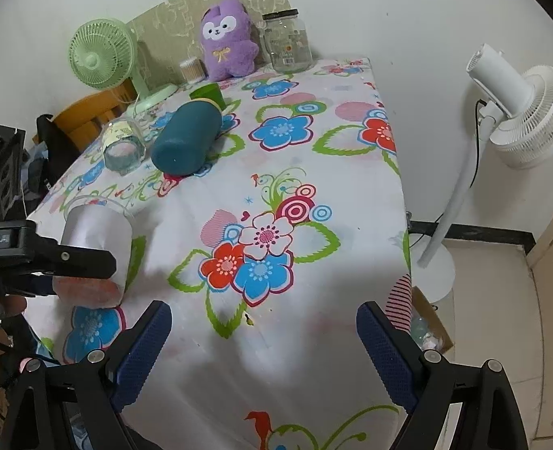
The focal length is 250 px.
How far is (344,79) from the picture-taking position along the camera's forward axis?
37.4cm

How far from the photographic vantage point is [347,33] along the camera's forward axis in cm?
45.3

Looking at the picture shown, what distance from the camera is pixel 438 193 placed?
0.728m

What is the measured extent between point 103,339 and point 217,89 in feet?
1.235

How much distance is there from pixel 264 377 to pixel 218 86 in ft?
1.306

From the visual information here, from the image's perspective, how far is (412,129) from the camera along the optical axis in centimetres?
59.8

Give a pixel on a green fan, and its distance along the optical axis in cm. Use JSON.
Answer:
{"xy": [103, 54], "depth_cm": 38.4}

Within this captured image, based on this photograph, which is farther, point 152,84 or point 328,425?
point 152,84

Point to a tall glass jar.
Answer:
[288,42]

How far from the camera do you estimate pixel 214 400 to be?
114 mm

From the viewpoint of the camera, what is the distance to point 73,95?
0.687 metres

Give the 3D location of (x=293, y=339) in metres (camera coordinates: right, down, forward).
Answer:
(0.010, 0.065, 0.131)

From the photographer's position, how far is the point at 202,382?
0.122 metres

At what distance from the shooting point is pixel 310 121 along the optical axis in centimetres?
28.6

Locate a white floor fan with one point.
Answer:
(524, 109)

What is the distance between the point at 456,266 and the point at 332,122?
0.904 meters

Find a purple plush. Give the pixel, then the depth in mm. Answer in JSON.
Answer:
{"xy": [227, 40], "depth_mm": 448}

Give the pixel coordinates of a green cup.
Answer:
(207, 95)

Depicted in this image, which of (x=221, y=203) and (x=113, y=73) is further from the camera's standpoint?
(x=113, y=73)

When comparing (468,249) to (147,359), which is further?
(468,249)

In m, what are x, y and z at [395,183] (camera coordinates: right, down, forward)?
(0.101, -0.035, 0.192)

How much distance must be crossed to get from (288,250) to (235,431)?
12.3 cm
